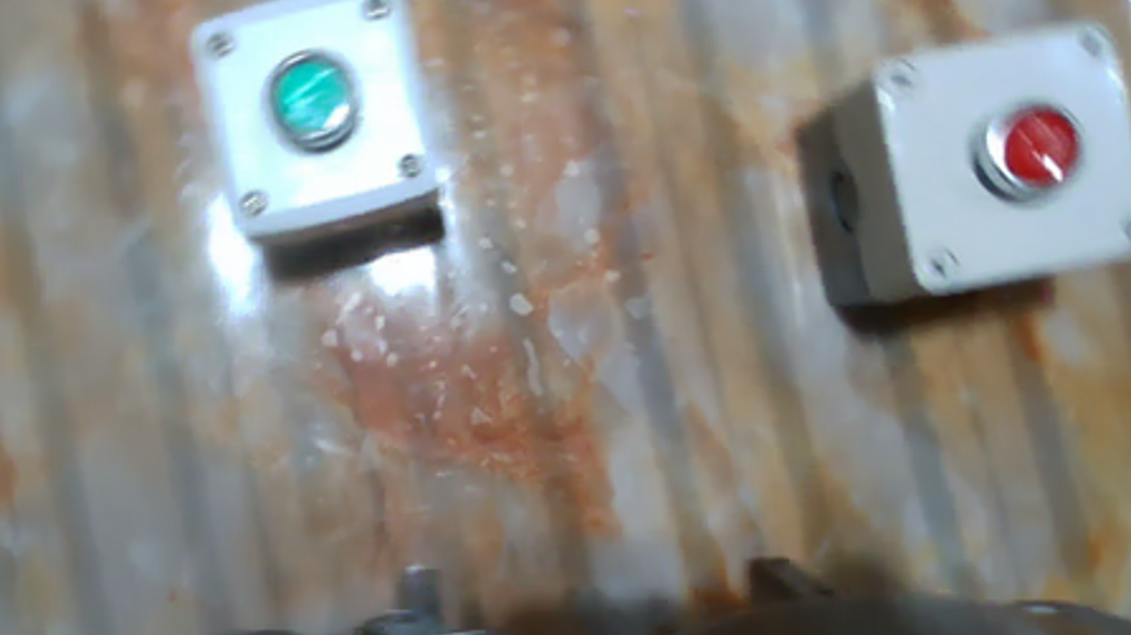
Which side of the image should the small red button move toward to become horizontally centred?
1: left 2: right
Answer: 1
With an aperture of 1.8 inches, is the gripper too narrow for the small red button?
1: No 2: Yes
Answer: 1
